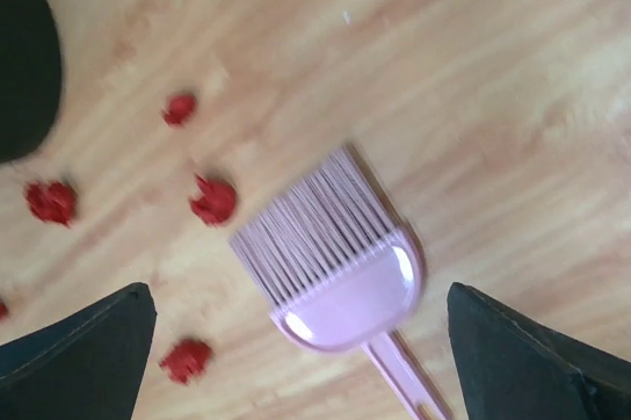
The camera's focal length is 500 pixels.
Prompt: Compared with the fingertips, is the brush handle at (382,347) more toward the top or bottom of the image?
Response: The brush handle at (382,347) is closer to the bottom edge than the fingertips.

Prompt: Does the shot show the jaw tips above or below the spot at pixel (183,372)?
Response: The jaw tips appear above the spot at pixel (183,372) in the shot.

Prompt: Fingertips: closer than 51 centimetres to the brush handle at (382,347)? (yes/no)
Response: yes

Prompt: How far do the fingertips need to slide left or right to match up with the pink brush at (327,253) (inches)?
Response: Around 0.9 inches right.

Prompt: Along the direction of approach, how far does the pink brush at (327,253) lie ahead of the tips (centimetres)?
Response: 12.2 centimetres in the pointing direction.

